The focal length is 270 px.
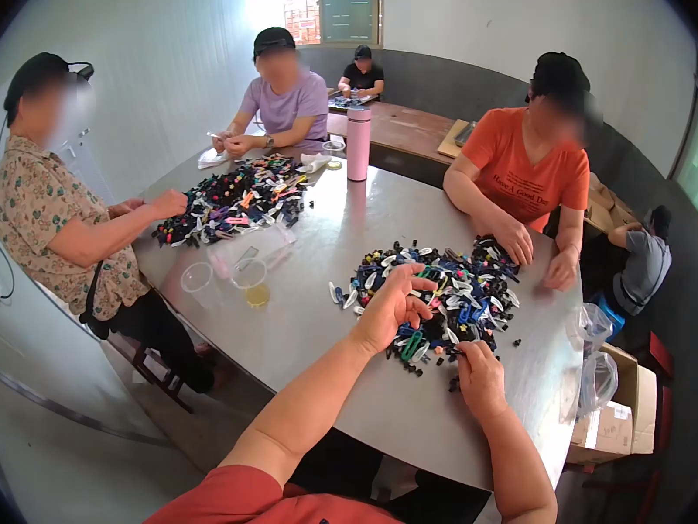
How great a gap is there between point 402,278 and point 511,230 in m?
0.381

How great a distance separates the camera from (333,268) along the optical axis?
1.838ft

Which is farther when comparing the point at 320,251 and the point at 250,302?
the point at 320,251

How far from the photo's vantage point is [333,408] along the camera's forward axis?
13.68 inches

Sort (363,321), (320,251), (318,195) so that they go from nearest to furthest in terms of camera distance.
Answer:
(363,321), (320,251), (318,195)

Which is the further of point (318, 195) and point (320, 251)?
point (318, 195)

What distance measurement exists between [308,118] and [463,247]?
79.0cm

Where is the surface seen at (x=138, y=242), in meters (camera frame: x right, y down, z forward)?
(-0.644, -0.063, 0.634)

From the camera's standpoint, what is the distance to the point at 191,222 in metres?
0.657

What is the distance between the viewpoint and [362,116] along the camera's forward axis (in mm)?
640

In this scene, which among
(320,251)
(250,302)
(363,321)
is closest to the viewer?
(363,321)

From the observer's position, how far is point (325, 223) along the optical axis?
0.663 meters

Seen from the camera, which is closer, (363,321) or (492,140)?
(363,321)

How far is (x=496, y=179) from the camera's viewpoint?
0.694 m

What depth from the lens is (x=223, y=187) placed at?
2.323 feet

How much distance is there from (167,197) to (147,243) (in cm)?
18.3

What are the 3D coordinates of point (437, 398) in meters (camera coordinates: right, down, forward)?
(0.153, 0.234, 0.401)

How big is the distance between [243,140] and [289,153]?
7.54 inches

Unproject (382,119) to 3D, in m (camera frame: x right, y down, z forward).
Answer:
(0.255, -1.095, 1.845)

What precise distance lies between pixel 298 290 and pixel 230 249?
0.209m

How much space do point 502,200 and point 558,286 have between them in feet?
1.235

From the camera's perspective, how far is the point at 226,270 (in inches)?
21.48

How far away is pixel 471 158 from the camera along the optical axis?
69.7cm
